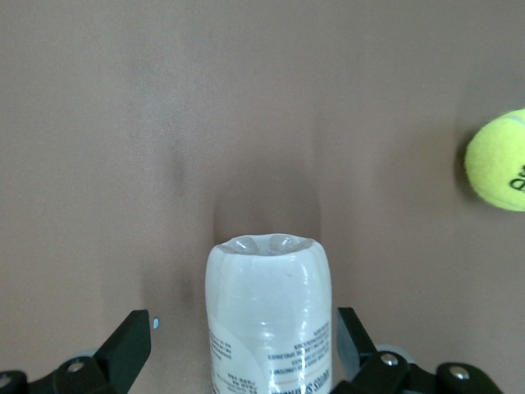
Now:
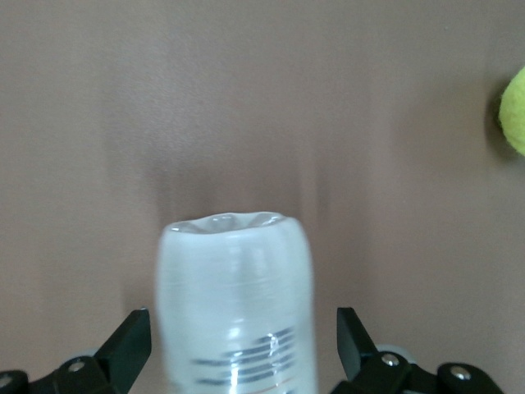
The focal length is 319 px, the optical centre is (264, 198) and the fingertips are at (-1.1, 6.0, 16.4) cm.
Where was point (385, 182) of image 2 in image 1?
[369, 214]
